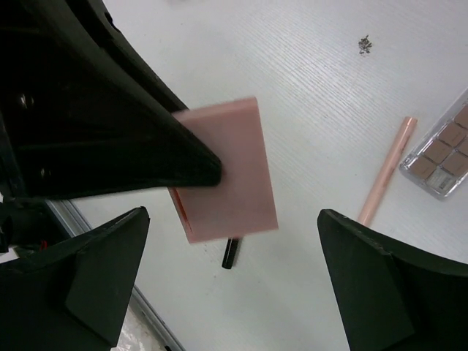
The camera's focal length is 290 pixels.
Input: If the gripper's shell got scuffed by the pink pencil at (376, 194), which side, left or right in the camera's view, would the scuff most likely be on?
(A) right
(B) left
Output: (A) right
Input: Which side of the brown-tan eyeshadow palette at (436, 164) is its far side from the gripper, left or right, as the camera sees it?
(A) left
(B) right
Output: (B) right
Input: If the gripper was sweeping leftward in the camera view to line up with the pink pencil at (376, 194) and stopped now, which describes its error, overshot or stopped short?
(A) overshot
(B) stopped short
Output: (A) overshot
